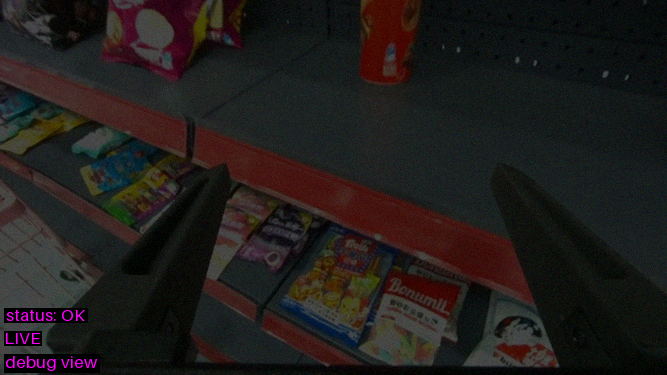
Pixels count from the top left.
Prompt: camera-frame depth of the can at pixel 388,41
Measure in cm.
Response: 38.2

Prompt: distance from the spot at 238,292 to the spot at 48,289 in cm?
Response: 96.5

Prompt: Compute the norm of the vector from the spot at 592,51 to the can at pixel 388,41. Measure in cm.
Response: 24.7

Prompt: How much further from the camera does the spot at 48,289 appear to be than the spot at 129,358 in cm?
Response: 114.0

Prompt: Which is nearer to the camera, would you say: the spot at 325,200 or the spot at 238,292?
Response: spot at 325,200

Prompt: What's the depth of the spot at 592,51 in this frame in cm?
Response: 40.1

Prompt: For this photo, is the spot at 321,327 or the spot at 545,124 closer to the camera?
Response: spot at 545,124

